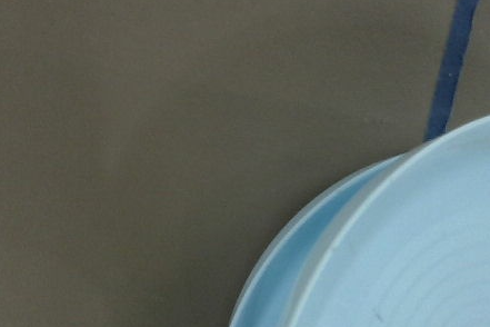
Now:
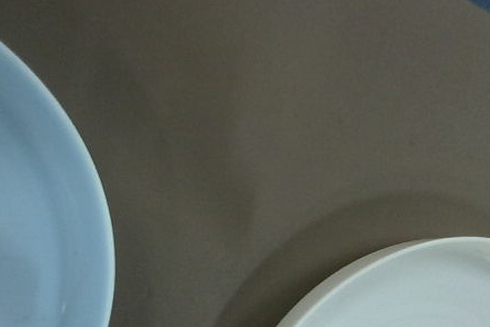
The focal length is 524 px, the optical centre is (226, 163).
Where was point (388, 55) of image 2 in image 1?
out of view
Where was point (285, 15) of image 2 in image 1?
out of view
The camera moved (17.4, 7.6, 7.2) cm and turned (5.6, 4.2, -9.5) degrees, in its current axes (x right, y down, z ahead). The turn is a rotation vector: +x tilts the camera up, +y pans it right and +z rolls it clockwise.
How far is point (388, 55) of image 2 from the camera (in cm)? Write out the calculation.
Match in image 1: out of view, so can't triangulate
Depth ≈ 20.4 cm
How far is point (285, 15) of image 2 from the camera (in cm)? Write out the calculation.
Match in image 1: out of view, so can't triangulate
Depth ≈ 18.9 cm
